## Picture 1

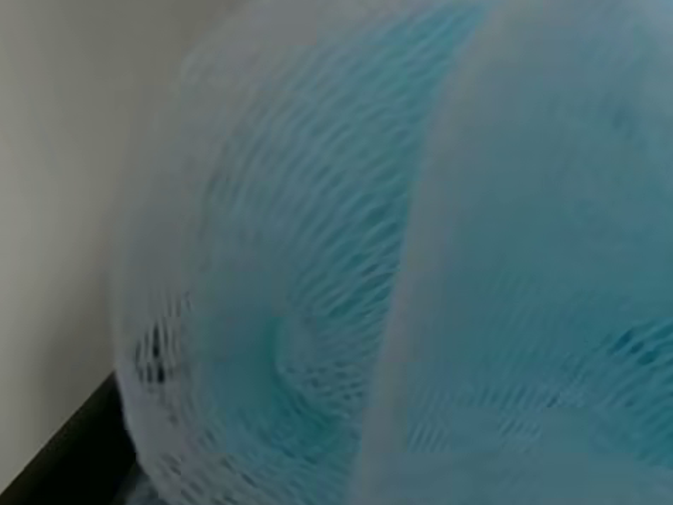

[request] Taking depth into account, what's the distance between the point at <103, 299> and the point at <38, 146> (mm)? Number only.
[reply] 25
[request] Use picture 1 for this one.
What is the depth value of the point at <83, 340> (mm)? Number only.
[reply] 152
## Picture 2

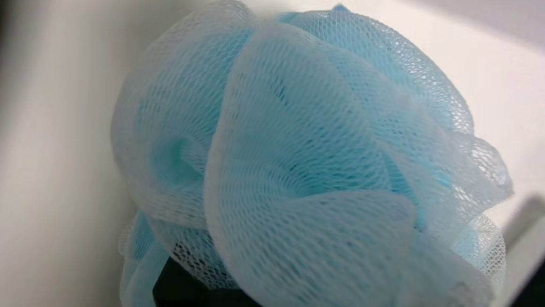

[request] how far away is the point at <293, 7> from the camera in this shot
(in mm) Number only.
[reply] 213
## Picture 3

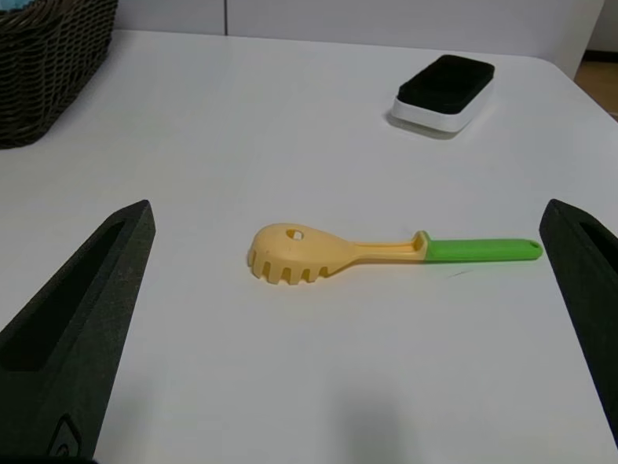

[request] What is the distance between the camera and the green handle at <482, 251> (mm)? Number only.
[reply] 312
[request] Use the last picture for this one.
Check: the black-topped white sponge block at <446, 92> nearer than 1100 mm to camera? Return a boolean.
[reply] true
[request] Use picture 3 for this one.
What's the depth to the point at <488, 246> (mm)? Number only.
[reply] 315
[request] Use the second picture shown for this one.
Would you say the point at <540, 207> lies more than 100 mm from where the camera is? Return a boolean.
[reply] true
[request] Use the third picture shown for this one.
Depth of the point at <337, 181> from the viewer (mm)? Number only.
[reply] 375
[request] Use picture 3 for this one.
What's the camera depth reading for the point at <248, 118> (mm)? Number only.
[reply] 443
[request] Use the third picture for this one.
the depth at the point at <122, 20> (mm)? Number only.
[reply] 609
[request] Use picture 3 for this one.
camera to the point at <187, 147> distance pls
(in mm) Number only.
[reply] 395
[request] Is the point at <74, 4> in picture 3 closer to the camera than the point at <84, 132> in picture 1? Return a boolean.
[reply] false
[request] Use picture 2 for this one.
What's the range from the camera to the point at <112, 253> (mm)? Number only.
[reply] 172
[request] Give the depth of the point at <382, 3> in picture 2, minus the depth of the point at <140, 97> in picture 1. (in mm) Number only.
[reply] 71
